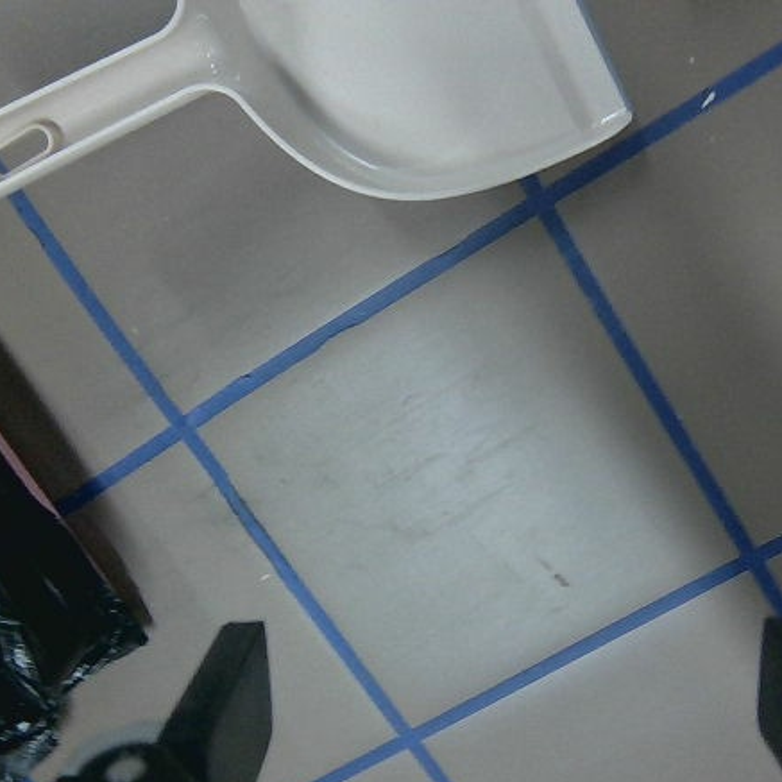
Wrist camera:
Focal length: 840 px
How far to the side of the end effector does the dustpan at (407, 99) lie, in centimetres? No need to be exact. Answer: left 4 centimetres
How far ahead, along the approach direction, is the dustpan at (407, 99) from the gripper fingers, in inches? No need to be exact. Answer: 12 inches
